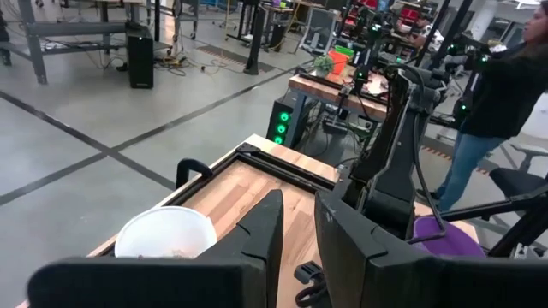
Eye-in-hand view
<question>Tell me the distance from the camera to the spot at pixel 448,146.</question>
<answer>3.68 m</answer>
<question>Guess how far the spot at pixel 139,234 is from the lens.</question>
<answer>0.45 m</answer>
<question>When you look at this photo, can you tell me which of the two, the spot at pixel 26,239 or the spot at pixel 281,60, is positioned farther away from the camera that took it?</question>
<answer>The spot at pixel 281,60</answer>
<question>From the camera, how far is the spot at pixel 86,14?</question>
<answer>3.42 m</answer>
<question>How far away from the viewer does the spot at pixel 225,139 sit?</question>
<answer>2.69 m</answer>
